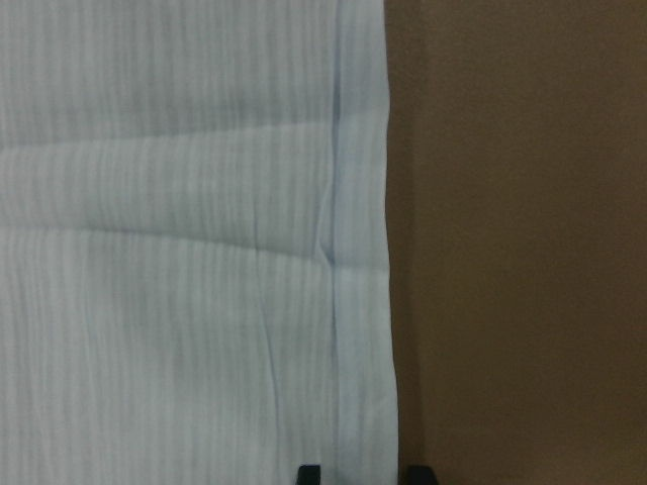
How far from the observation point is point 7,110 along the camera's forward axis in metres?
0.15

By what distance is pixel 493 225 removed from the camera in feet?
0.48

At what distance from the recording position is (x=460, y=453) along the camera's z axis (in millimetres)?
153

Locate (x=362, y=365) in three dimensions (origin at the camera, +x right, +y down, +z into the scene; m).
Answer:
(0.012, 0.041, 0.152)

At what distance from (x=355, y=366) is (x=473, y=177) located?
7.1 centimetres

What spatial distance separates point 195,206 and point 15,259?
0.214 feet

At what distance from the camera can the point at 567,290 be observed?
0.480ft

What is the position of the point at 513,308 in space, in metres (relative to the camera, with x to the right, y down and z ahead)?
(0.060, 0.021, 0.148)

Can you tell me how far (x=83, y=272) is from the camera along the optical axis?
0.514ft

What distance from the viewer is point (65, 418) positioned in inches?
6.36

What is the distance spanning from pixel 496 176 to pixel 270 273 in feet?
0.26

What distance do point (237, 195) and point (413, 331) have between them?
7.2 cm

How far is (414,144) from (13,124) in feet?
0.43

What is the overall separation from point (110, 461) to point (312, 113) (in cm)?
13.7

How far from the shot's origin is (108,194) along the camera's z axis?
0.15 m

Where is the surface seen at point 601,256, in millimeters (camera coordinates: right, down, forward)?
(86, 5, 145)

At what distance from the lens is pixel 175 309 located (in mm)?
155

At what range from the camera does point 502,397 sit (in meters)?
0.15
